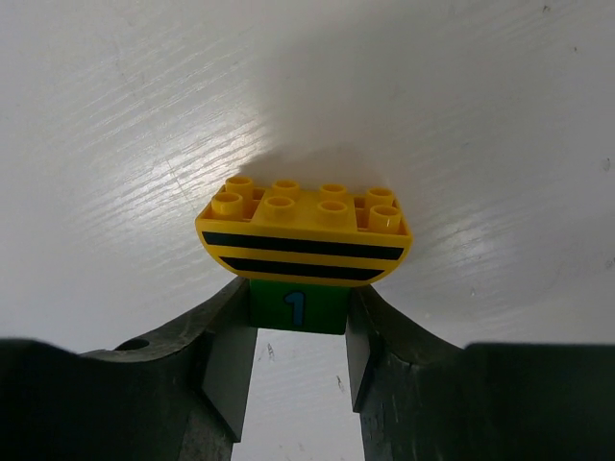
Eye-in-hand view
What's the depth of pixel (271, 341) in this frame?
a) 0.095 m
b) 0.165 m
b

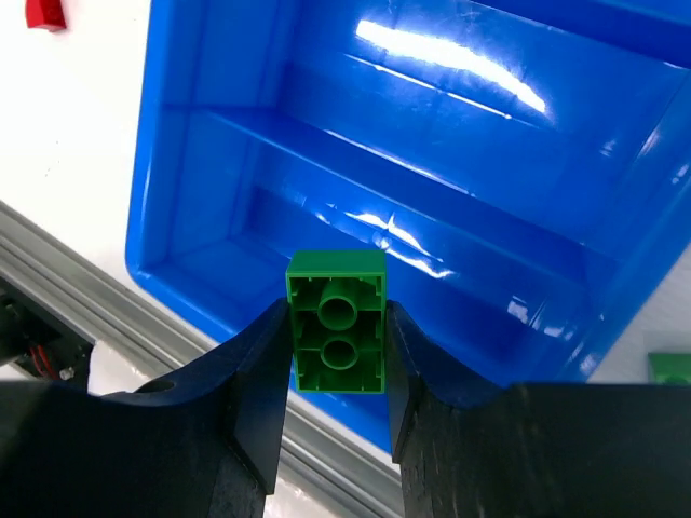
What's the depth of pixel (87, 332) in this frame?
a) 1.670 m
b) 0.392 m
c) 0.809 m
b

